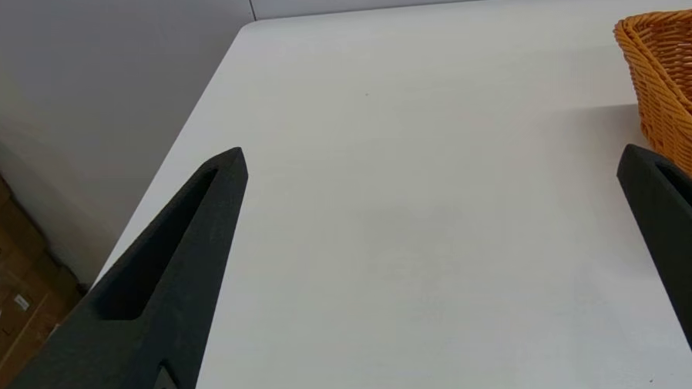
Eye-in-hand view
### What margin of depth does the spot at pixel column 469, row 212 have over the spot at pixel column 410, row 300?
5.0 centimetres

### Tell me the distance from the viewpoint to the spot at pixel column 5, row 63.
82.0 centimetres

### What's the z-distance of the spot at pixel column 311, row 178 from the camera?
44.4 centimetres

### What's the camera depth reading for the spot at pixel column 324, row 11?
70.7 centimetres

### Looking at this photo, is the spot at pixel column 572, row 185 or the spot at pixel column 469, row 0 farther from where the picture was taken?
the spot at pixel column 469, row 0

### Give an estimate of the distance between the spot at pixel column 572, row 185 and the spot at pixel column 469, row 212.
9.0 centimetres

